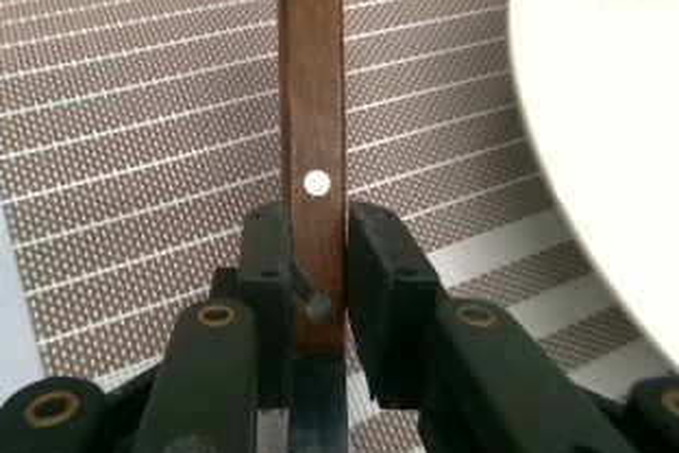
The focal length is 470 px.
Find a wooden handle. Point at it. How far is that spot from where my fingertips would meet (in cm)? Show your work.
Where the fingertips would meet: pixel (312, 246), depth ~ 11.2 cm
Wooden handle: pixel (318, 140), depth ~ 10.0 cm
Ahead = object depth - fingertip depth = 10.0 - 11.2 = -1.2 cm
Right of the fingertips ~ 0.0 cm
Down from the fingertips ~ -2.2 cm
Total distance = sqrt(ahead**2 + right**2 + down**2) = sqrt((-1.2)**2 + 0.0**2 + (-2.2)**2) = 2.5 cm
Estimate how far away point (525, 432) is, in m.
0.051
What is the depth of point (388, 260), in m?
0.079
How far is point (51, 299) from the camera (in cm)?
11.9
